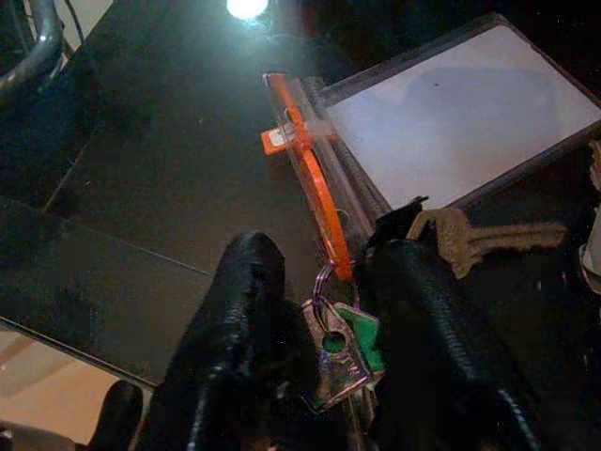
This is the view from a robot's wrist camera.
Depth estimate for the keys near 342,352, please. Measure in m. 0.093 m
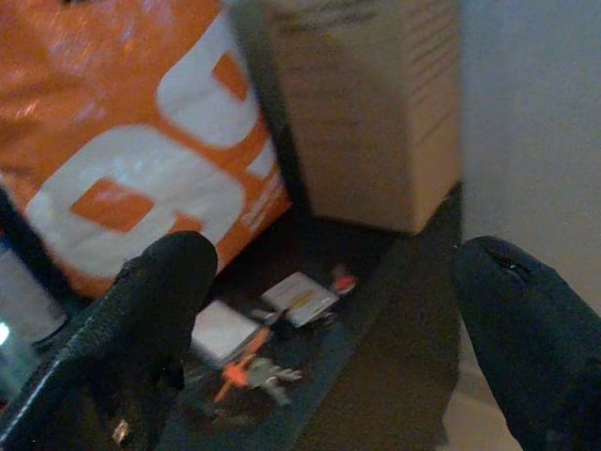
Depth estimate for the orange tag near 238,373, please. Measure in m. 0.391 m
